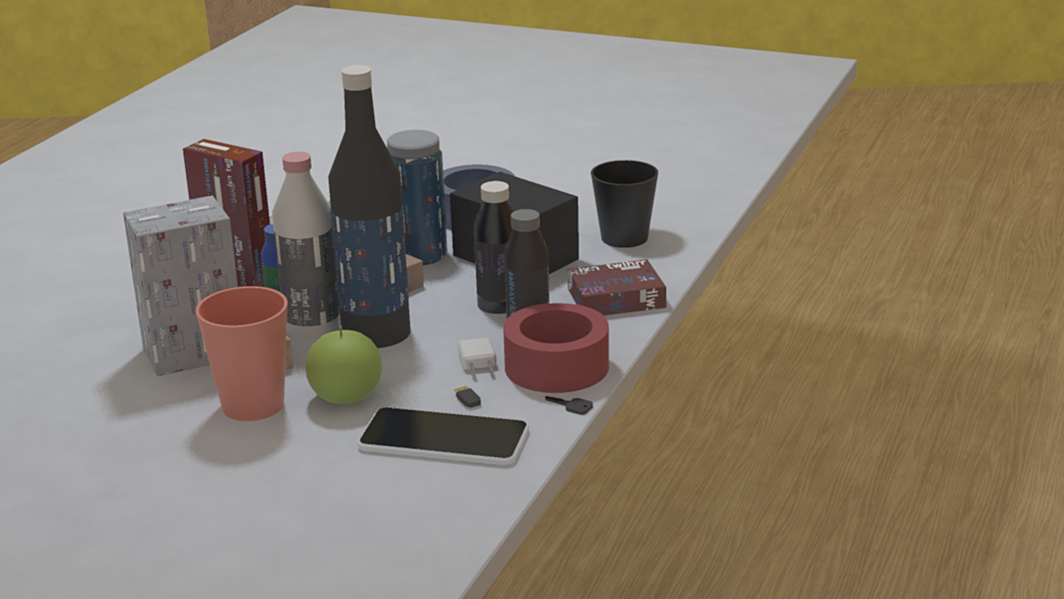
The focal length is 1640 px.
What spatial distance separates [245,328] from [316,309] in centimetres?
20.7

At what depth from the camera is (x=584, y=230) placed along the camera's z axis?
6.682ft

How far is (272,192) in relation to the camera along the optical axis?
7.130ft

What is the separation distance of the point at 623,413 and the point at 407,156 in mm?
1243

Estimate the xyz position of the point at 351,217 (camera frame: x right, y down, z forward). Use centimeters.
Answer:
(-18.7, -8.6, 170.4)

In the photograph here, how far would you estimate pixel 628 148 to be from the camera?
228.4cm

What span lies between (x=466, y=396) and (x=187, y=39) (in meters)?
3.07

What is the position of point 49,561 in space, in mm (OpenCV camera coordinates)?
(-420, 228, 1431)

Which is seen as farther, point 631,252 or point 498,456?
point 631,252

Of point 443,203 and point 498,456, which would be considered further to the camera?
point 443,203

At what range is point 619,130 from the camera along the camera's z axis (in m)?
2.35

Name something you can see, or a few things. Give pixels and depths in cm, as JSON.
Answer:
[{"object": "charger", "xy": [477, 354], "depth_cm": 171.7}, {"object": "box", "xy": [618, 287], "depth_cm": 182.8}]

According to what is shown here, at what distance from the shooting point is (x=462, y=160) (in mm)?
2262

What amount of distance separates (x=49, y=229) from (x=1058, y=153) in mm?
2841

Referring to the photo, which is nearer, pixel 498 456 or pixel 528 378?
pixel 498 456

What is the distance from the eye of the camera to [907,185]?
3.98m

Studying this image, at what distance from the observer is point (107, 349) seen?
178.5cm

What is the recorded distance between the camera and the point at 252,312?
1.66 metres
